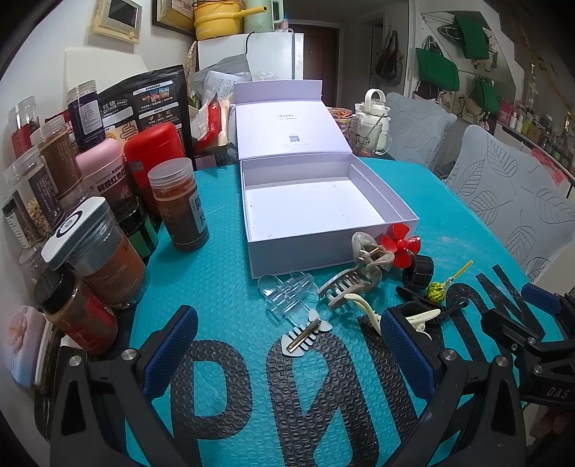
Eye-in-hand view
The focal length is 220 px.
[INFO] viewer distance to pixel (391, 412): 140 millimetres
[INFO] lens-to-pixel (221, 126) distance: 415 millimetres
[INFO] camera-to-pixel (316, 95) distance: 481 millimetres
[INFO] distance between pixel (235, 390) and pixel (391, 412): 145 millimetres
[INFO] lens-to-pixel (235, 390) distance: 164 millimetres
[INFO] camera range to pixel (444, 103): 1347 millimetres
